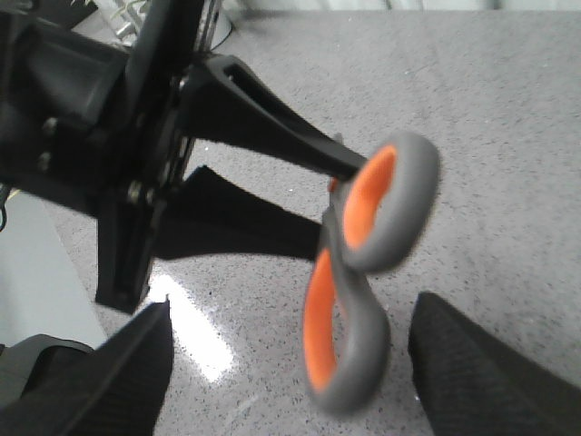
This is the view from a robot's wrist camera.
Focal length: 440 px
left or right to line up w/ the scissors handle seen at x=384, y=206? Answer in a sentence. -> Compared with the jaws, the scissors handle seen at x=384, y=206 is off to the right.
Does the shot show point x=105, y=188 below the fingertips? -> No.
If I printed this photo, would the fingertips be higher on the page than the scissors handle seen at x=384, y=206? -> No.
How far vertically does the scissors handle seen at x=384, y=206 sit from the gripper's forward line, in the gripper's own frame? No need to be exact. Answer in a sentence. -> In the wrist camera image, the vertical offset of the scissors handle seen at x=384, y=206 from the gripper's pointing line is 3 centimetres up.
